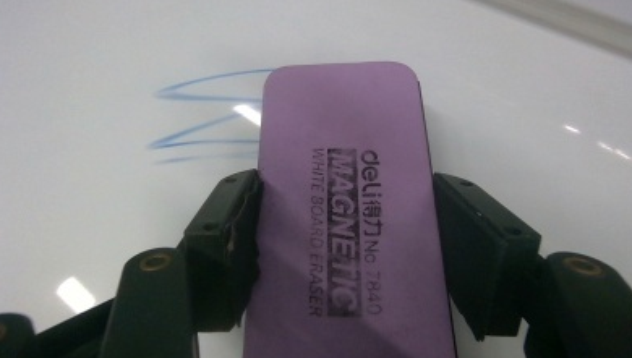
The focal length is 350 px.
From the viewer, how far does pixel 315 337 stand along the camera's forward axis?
0.262ft

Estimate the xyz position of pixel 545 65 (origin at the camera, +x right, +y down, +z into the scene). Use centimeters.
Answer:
(9.5, -4.7, 14.7)

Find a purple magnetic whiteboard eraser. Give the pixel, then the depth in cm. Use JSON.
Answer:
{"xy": [342, 198], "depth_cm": 9.2}

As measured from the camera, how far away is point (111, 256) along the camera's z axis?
125mm

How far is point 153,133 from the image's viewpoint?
0.144 m

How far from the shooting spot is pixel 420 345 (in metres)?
0.078

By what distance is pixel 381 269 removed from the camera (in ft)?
0.277

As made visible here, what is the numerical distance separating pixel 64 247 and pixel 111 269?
0.022 metres

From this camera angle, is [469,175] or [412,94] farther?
[469,175]

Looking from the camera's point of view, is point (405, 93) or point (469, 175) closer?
point (405, 93)

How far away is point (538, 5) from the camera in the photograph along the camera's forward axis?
158mm

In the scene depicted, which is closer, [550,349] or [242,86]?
[550,349]

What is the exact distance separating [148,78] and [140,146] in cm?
3.5

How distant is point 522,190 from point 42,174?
0.609 feet

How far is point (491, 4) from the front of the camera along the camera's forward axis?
6.32 inches

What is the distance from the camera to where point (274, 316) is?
8.2 centimetres

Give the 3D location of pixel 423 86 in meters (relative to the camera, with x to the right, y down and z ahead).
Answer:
(0.044, -0.038, 0.146)

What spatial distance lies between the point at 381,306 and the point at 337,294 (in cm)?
1.0
